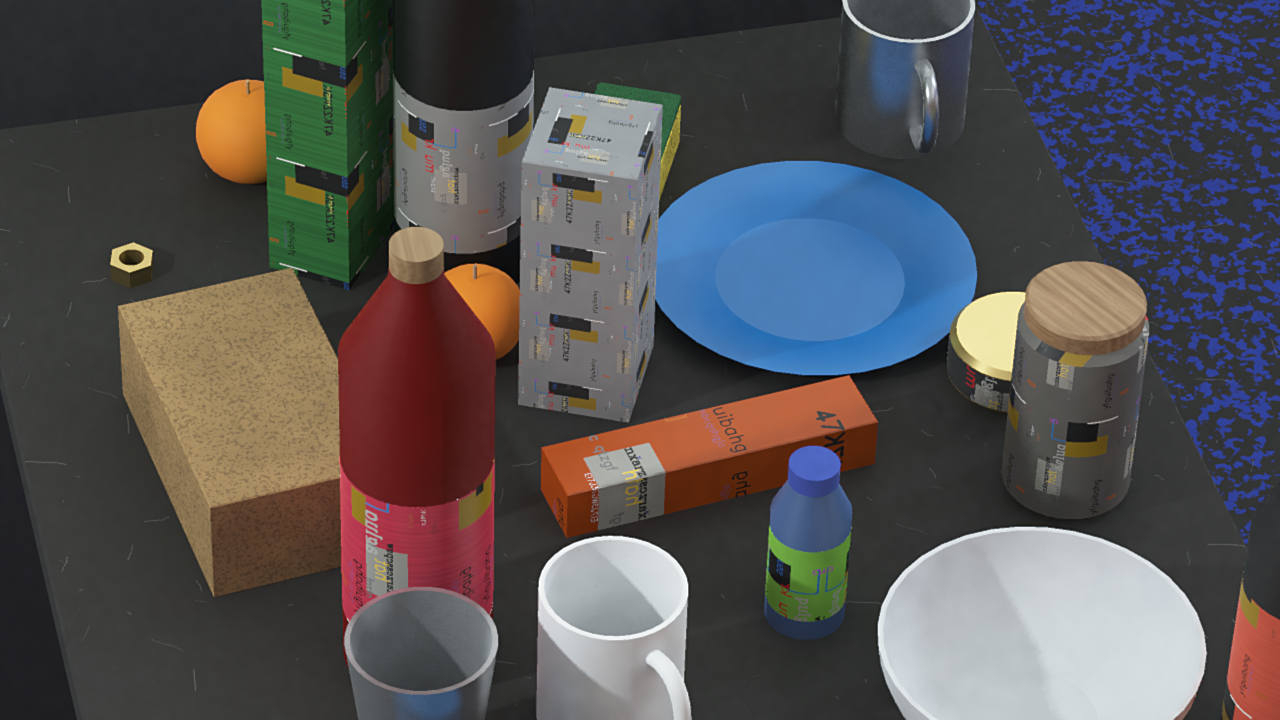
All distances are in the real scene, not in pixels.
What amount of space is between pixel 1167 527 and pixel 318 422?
522 mm

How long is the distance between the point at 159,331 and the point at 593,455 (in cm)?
27.6

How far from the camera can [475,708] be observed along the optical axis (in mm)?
2711

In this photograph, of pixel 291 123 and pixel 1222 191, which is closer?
pixel 291 123

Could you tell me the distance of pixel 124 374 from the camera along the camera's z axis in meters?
3.001

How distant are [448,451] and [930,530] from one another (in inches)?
14.92

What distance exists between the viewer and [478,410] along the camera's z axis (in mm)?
2700

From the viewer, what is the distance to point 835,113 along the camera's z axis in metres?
3.244

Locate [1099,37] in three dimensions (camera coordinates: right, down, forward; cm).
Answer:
(43.9, -30.8, 463.1)

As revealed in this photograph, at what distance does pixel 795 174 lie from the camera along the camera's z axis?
125.23 inches

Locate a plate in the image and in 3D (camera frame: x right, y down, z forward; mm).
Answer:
(812, 267), at (111, -60, 3125)

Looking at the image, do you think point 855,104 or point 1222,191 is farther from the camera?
point 1222,191

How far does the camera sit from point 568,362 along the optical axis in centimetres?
299.0

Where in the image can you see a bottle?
[416, 435]

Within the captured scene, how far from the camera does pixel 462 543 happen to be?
108.46 inches

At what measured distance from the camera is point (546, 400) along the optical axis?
3015mm

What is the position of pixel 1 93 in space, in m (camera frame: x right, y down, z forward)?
(-0.440, -0.184, 3.336)

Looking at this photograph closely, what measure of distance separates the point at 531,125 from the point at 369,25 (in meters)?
0.124

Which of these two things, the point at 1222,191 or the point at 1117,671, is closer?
the point at 1117,671
